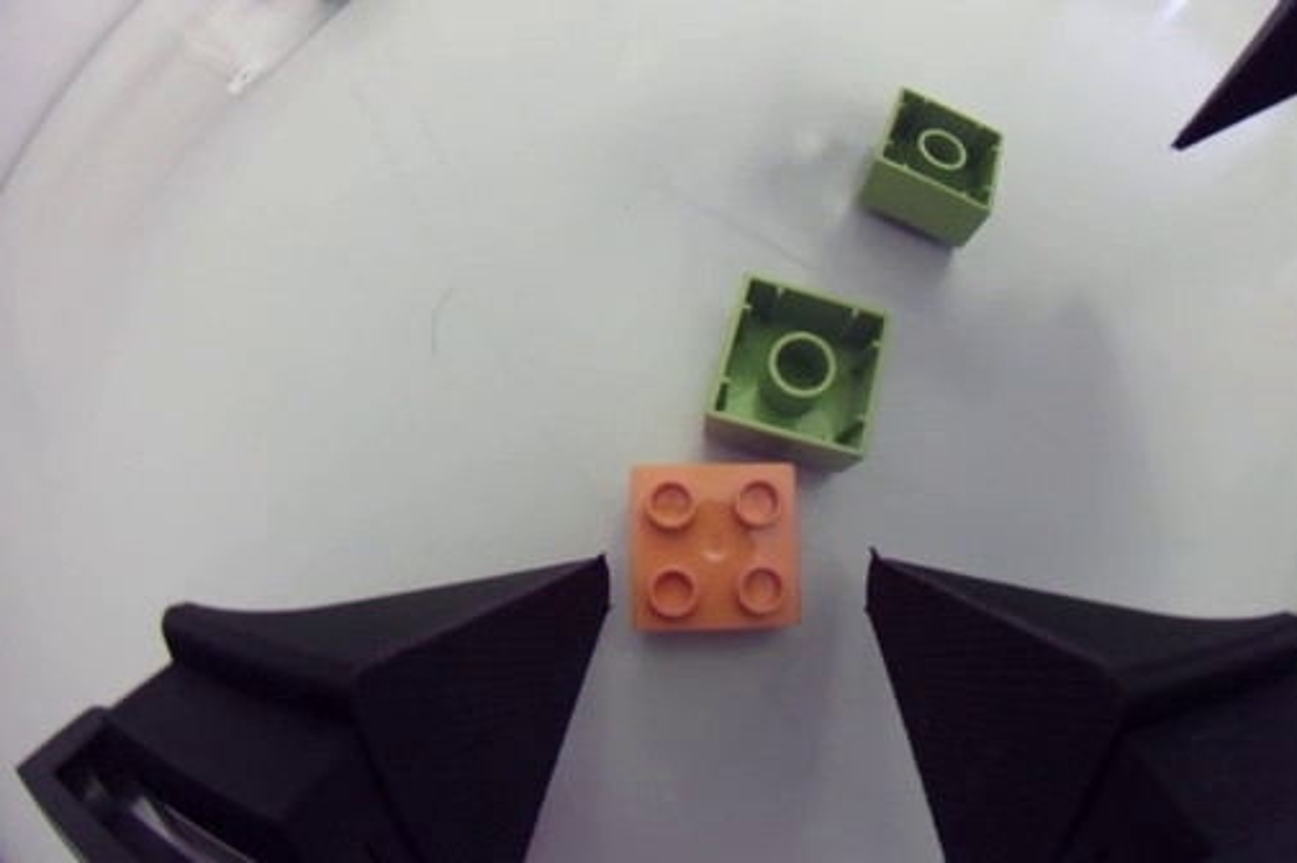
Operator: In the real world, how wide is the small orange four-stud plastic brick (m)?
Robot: 0.031
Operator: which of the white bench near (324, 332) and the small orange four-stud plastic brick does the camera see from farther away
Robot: white bench
